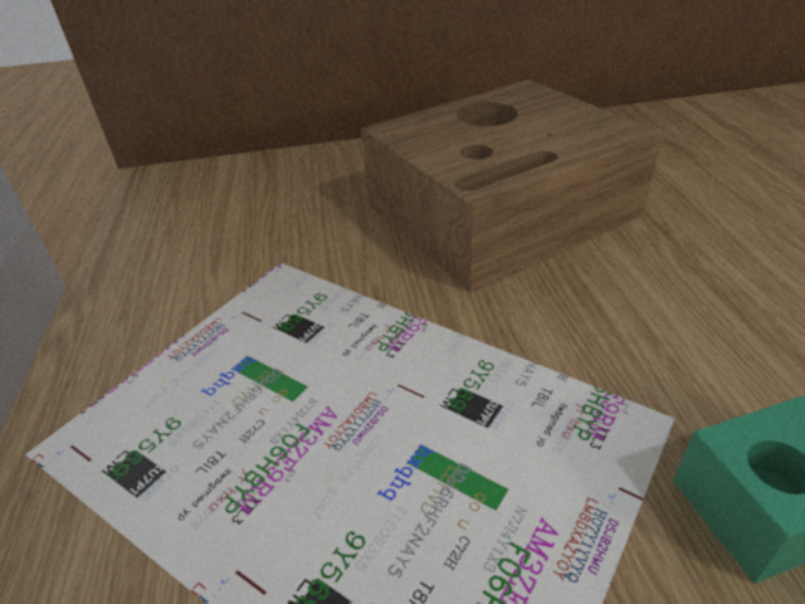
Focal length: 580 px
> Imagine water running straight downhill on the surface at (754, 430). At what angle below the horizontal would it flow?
About 0 deg.
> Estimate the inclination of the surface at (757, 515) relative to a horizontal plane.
About 89 deg.
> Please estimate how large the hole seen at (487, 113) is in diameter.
About 2 inches.
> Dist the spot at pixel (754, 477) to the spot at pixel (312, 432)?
About 9 inches.
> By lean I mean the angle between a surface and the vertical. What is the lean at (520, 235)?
About 0 deg.
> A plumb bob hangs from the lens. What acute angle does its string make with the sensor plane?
About 40 deg.
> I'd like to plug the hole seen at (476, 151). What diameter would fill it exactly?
About 1 inch.
